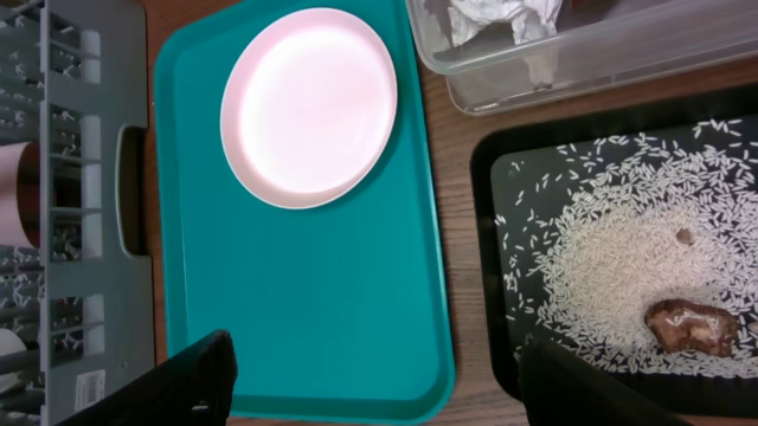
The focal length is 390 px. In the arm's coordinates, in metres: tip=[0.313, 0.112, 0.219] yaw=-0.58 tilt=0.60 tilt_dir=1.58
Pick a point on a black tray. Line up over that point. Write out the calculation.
Black tray: pixel (693, 395)
Going straight down, the gripper lands at: (476, 271)
Error right in the picture ~ 0.138 m
Error up in the picture ~ -0.076 m
Picture right, in the arm's axes = (cos(yaw), sin(yaw)) = (cos(-0.58), sin(-0.58)) = (0.836, -0.548)
Picture up, in the arm's axes = (-sin(yaw), cos(yaw)) = (0.548, 0.836)
Move = error right * picture right + error up * picture up = 0.138 * (0.836, -0.548) + (-0.076) * (0.548, 0.836) = (0.074, -0.139) m
New position = tip + move = (0.313, 0.112) + (0.074, -0.139) = (0.387, -0.027) m
Length of the move = sqrt(0.074**2 + (-0.139)**2) = 0.157 m
Lined up already (within 0.02 m)? 0.157 >= 0.02, so no
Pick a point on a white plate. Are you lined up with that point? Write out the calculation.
White plate: pixel (309, 104)
Going straight down, the gripper lands at: (476, 271)
Error right in the picture ~ -0.153 m
Error up in the picture ~ 0.153 m
Picture right, in the arm's axes = (cos(yaw), sin(yaw)) = (cos(-0.58), sin(-0.58)) = (0.836, -0.548)
Picture up, in the arm's axes = (-sin(yaw), cos(yaw)) = (0.548, 0.836)
Move = error right * picture right + error up * picture up = -0.153 * (0.836, -0.548) + 0.153 * (0.548, 0.836) = (-0.044, 0.212) m
New position = tip + move = (0.313, 0.112) + (-0.044, 0.212) = (0.269, 0.324) m
Length of the move = sqrt((-0.044)**2 + 0.212**2) = 0.217 m
Lined up (within 0.02 m)? 0.217 >= 0.02, so no
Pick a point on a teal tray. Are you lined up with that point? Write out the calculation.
Teal tray: pixel (316, 279)
Going straight down, the gripper lands at: (476, 271)
Error right in the picture ~ -0.145 m
Error up in the picture ~ -0.014 m
Picture right, in the arm's axes = (cos(yaw), sin(yaw)) = (cos(-0.58), sin(-0.58)) = (0.836, -0.548)
Picture up, in the arm's axes = (-sin(yaw), cos(yaw)) = (0.548, 0.836)
Move = error right * picture right + error up * picture up = -0.145 * (0.836, -0.548) + (-0.014) * (0.548, 0.836) = (-0.129, 0.068) m
New position = tip + move = (0.313, 0.112) + (-0.129, 0.068) = (0.184, 0.180) m
Length of the move = sqrt((-0.129)**2 + 0.068**2) = 0.146 m
Lined up (within 0.02 m)? 0.146 >= 0.02, so no
